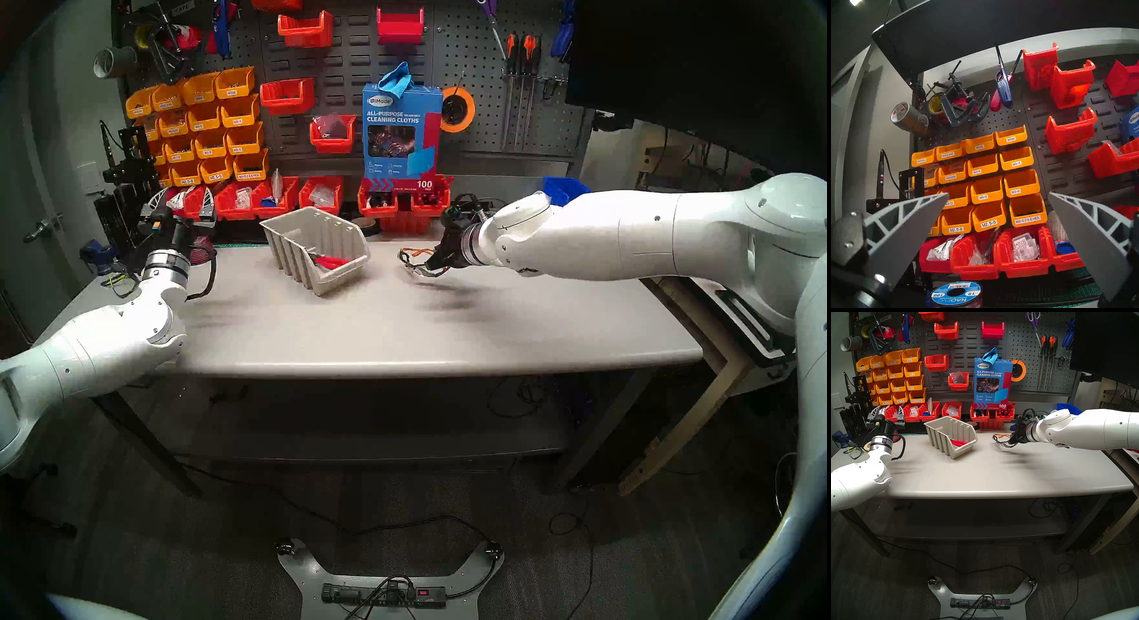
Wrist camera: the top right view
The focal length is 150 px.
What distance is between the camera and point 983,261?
1.182 ft

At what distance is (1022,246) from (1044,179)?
209 mm

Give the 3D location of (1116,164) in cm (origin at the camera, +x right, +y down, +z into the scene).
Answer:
(28.8, 2.3, 28.4)

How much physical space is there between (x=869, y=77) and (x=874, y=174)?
92.2 cm

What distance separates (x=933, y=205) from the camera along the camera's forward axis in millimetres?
94

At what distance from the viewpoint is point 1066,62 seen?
548 mm

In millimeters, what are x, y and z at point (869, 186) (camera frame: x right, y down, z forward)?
(-674, 188, 826)

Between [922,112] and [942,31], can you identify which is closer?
[942,31]

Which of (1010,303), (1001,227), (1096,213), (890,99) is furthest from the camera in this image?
(890,99)

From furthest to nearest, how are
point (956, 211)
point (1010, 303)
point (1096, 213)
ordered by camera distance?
point (956, 211), point (1010, 303), point (1096, 213)

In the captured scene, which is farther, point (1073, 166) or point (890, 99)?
point (890, 99)

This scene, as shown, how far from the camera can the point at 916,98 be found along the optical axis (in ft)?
2.336

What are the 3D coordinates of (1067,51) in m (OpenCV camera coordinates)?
(0.426, -0.545, 0.691)

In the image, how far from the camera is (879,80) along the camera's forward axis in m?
1.085

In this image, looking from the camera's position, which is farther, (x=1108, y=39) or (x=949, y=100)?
(x=1108, y=39)

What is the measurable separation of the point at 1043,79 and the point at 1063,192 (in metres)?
0.372

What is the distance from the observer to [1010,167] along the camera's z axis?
421mm

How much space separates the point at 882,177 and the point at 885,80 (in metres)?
1.043

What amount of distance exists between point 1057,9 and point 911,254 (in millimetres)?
813

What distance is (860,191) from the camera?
84.0cm

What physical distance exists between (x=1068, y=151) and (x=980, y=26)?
58.6 cm

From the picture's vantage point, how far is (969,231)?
40.3 cm

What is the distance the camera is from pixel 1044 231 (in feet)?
1.023
